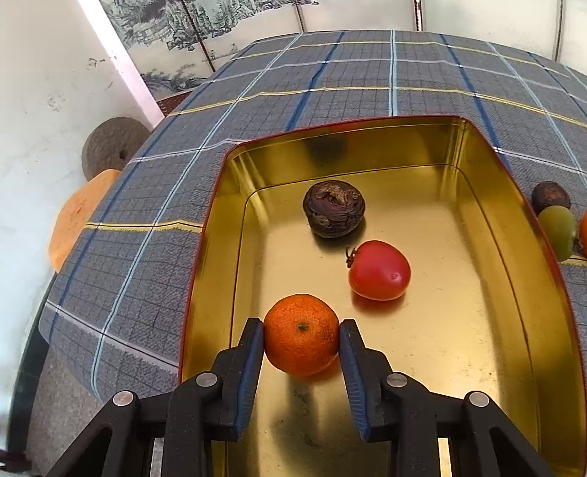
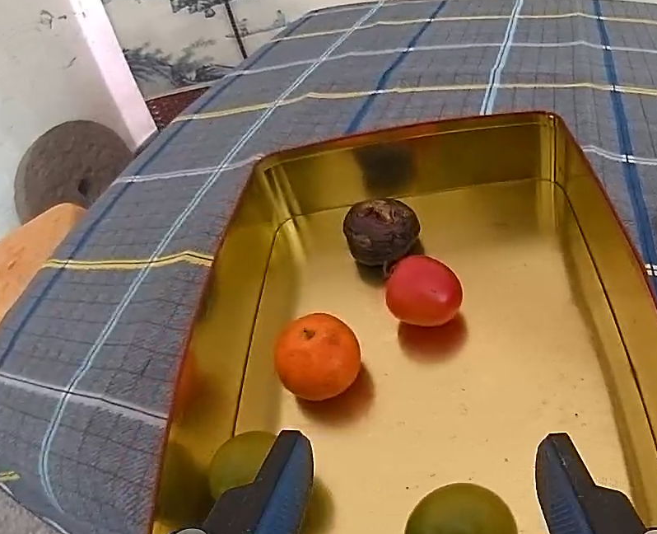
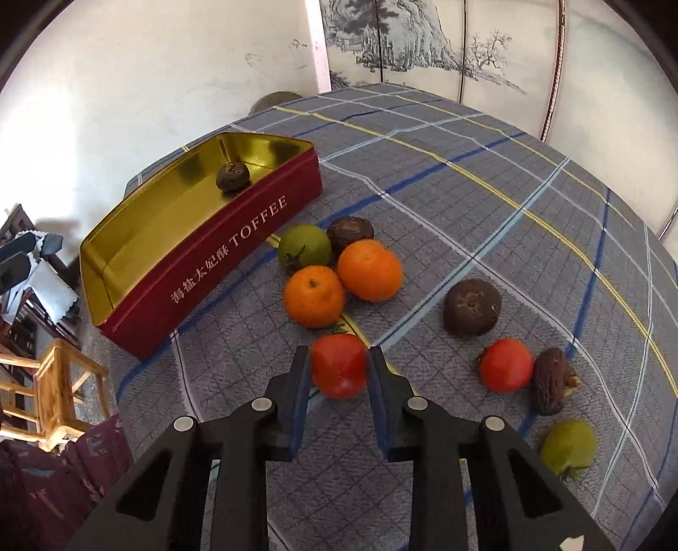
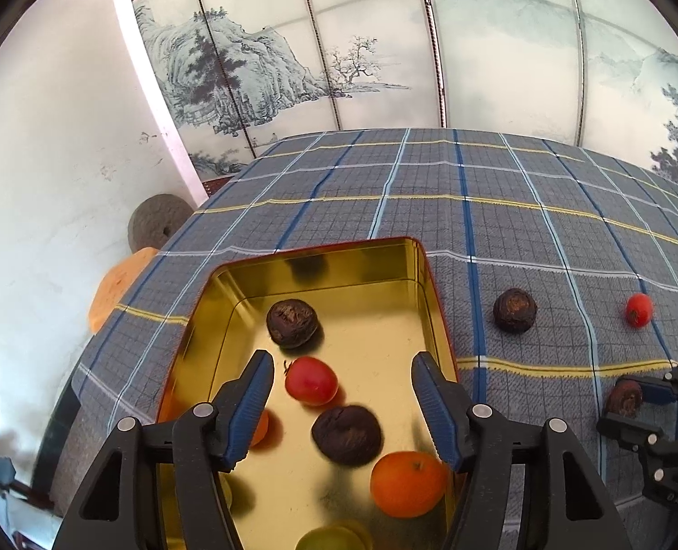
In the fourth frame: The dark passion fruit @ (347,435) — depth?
131 mm
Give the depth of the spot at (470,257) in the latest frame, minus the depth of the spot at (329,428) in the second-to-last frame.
116 mm
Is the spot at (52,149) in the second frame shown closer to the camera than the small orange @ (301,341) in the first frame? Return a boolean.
false
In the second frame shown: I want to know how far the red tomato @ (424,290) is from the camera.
213 mm
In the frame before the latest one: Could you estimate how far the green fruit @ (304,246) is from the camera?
165 mm
